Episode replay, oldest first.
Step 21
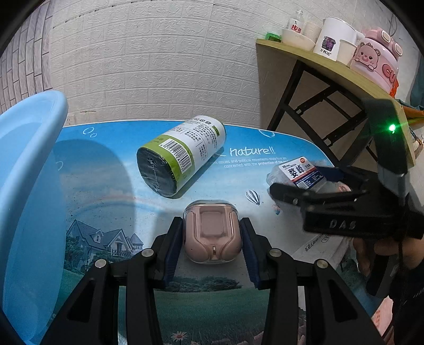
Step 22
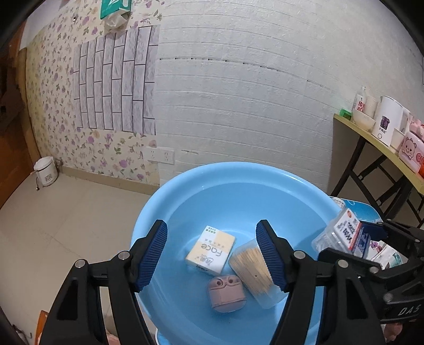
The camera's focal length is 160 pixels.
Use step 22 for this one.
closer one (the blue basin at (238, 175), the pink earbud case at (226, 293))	the pink earbud case
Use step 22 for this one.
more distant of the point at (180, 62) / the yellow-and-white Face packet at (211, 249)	the point at (180, 62)
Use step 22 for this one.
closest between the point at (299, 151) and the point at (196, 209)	the point at (196, 209)
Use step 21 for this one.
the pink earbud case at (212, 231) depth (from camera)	10 centimetres
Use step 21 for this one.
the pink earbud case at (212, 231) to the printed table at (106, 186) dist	12 centimetres
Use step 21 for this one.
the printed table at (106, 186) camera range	14 centimetres
